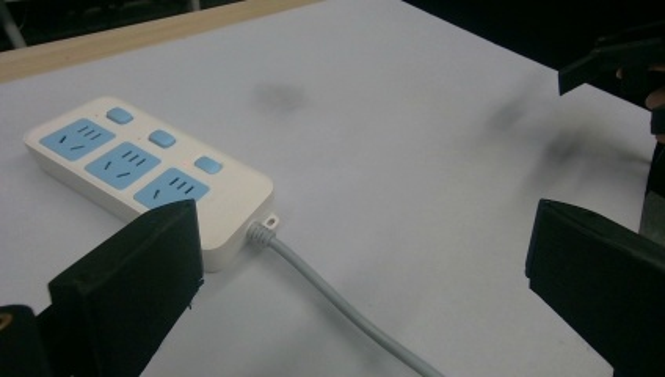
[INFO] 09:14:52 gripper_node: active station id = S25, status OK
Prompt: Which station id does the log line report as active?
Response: The active station id is S25.

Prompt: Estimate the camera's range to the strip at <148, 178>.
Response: About 22.2 centimeters from the camera.

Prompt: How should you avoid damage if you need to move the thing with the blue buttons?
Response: Grip it by its hard casing and avoid pulling on its cord.

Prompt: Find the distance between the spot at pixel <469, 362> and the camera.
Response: I'd estimate 20.6 centimeters.

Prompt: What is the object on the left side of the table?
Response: A power strip

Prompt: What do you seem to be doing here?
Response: You seem to be reaching toward the items on the table, perhaps to pick up or plug in something.

